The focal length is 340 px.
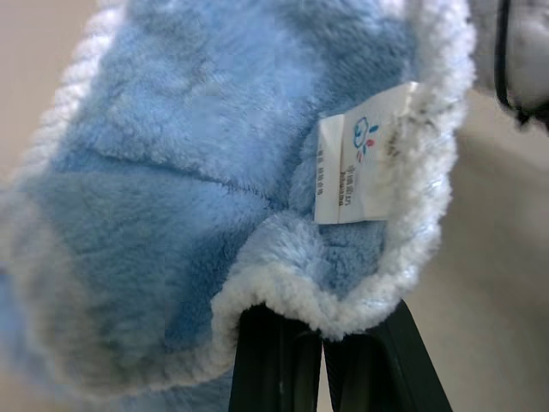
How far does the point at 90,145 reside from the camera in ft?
0.31

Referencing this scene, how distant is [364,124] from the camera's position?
75 millimetres

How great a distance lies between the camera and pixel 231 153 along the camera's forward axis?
10.0 centimetres

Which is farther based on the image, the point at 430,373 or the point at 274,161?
the point at 274,161

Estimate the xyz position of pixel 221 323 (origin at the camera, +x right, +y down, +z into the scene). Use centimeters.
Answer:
(-1.1, 2.3, 6.6)

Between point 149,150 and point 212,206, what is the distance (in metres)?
0.02

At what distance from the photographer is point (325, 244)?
7.5 cm

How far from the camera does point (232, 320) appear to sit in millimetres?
65

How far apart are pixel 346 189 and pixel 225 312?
0.04m

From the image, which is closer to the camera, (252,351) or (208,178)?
(252,351)

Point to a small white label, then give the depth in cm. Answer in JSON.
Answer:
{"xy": [356, 159], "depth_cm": 7.6}

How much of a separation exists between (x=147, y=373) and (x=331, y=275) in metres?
0.05

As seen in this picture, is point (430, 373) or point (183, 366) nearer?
point (430, 373)

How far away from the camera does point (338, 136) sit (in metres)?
0.09

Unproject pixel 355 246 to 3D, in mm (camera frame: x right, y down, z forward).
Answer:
(16, 8, 69)

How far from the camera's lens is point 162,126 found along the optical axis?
3.75 inches

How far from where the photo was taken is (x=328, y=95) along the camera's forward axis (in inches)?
3.76
